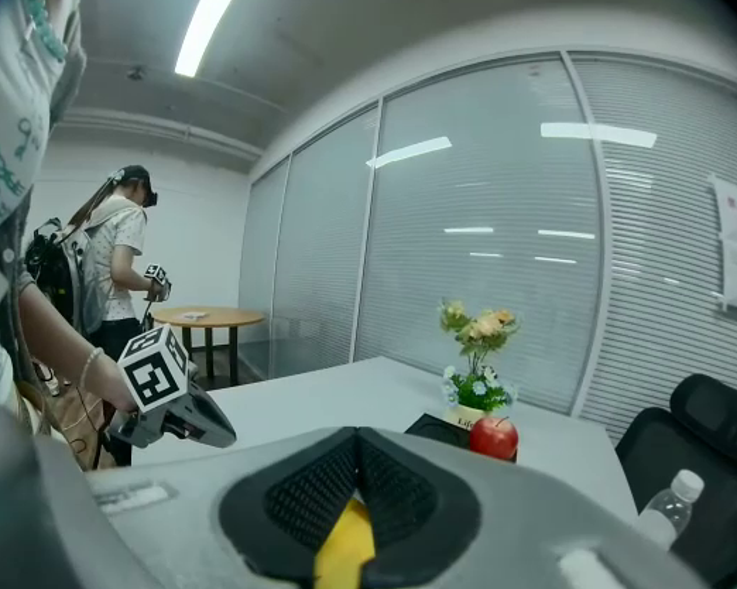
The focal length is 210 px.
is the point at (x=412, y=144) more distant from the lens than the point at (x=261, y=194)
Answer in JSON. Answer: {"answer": false}
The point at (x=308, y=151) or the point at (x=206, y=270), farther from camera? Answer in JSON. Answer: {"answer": "point at (x=206, y=270)"}
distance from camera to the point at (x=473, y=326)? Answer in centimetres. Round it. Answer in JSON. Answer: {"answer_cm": 51}
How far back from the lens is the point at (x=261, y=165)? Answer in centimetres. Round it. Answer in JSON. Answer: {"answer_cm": 249}
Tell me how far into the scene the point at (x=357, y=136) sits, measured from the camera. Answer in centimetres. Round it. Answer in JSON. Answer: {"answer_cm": 137}
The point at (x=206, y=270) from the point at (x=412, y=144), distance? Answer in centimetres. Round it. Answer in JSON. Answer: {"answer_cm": 284}
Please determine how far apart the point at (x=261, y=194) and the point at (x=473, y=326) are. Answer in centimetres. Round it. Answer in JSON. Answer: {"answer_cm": 279}
